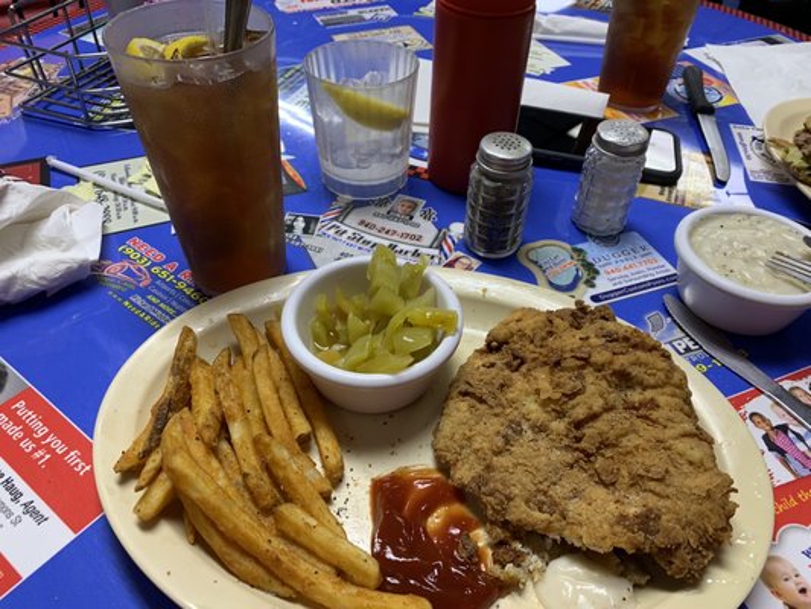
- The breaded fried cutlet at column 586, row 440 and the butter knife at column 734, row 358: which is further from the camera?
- the butter knife
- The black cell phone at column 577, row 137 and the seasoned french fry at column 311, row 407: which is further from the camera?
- the black cell phone
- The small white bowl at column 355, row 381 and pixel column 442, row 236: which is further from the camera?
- pixel column 442, row 236
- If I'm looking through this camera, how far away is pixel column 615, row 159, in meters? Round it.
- 0.59 m
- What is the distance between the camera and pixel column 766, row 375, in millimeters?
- 534 mm
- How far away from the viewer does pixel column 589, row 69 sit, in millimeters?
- 810 mm
